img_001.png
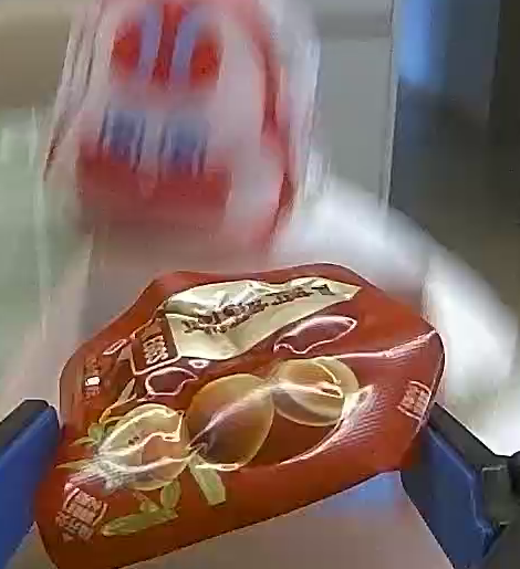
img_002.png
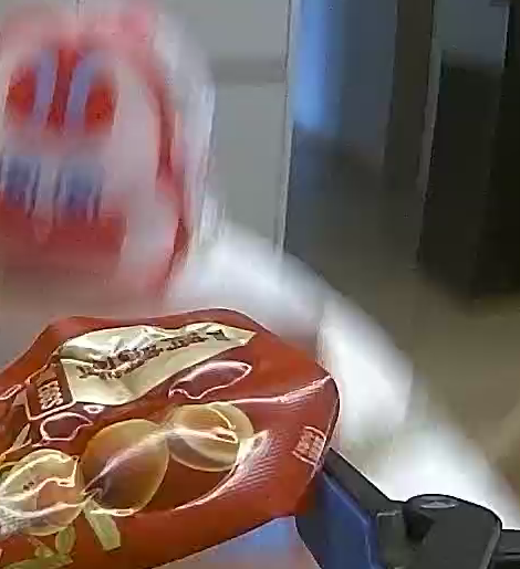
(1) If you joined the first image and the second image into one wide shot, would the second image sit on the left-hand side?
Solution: no
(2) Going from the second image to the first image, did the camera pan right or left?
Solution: left
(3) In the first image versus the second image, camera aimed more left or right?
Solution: left
